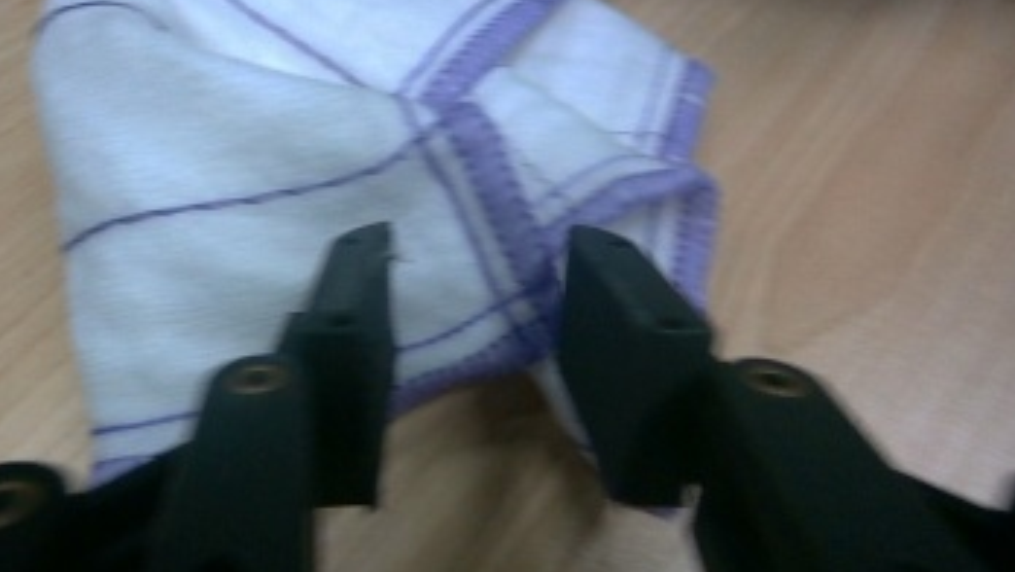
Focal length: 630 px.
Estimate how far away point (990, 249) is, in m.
0.127
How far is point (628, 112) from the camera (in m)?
0.143
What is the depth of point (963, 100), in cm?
14.7
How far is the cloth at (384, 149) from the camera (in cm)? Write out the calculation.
Physical size ≈ 13.4 cm
Opposite edges: (58, 199), (701, 101)
Size in the image = √((701 - 58)² + (199 - 101)²) = 650 px
Depth = focal length × physical size / size in the image = 630 × 13.4 / 650 = 13.0 cm
